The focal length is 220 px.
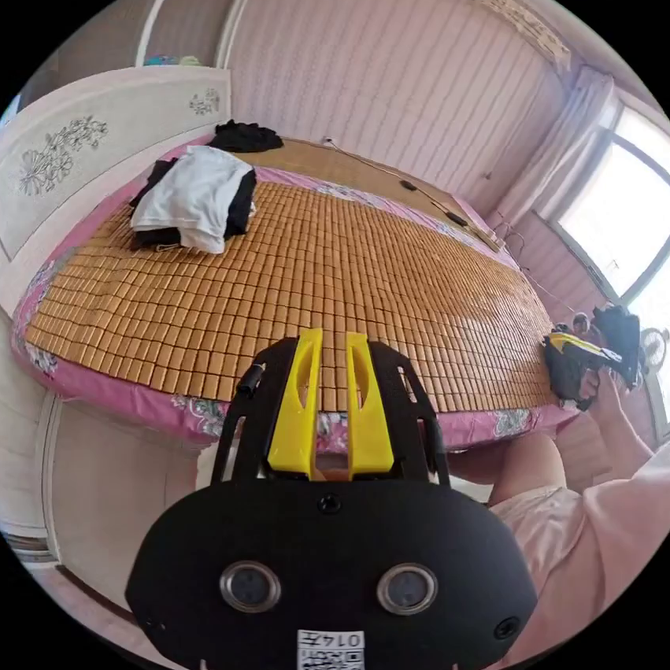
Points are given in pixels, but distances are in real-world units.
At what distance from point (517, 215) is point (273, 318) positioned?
7.259ft

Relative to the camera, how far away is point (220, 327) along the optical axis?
14.23 inches

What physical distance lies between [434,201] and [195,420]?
1619 mm

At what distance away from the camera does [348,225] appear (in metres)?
0.671

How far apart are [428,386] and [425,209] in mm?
1043

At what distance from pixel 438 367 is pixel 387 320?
0.156 metres

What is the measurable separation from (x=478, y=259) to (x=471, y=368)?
0.686 m

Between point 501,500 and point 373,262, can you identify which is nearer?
point 501,500

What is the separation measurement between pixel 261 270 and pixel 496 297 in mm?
863

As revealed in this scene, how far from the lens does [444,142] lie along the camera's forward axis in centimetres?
125.9

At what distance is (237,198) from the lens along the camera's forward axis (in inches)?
17.02

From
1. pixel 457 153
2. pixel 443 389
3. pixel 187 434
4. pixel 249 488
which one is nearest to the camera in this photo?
pixel 249 488

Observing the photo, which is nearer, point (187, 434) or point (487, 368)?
point (187, 434)

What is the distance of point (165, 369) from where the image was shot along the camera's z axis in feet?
0.967

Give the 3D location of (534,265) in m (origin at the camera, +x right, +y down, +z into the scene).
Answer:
(1.680, -0.574, 1.351)

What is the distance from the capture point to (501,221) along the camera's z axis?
154.8 cm

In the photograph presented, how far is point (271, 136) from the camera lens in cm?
106.5

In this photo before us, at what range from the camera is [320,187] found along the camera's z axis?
804mm

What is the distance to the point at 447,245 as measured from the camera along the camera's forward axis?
2.782ft

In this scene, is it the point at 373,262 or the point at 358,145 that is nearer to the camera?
the point at 373,262

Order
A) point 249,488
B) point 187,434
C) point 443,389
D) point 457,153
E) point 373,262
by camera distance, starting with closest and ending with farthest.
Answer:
point 249,488
point 187,434
point 443,389
point 373,262
point 457,153

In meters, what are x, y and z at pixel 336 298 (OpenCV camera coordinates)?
(0.003, -0.078, 0.476)

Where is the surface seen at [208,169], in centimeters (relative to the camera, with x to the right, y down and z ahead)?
(-30.4, -38.9, 38.6)
